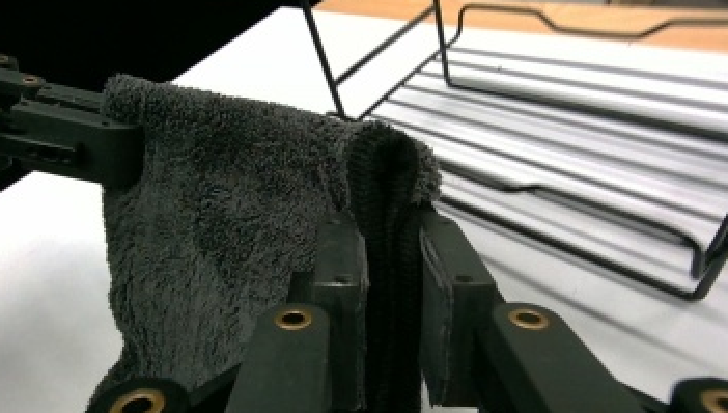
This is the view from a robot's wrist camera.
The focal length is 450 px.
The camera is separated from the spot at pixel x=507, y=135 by 29.5 centimeters.
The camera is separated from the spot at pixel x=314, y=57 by 45.2 centimeters.
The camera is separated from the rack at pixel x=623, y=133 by 27.1 centimeters.
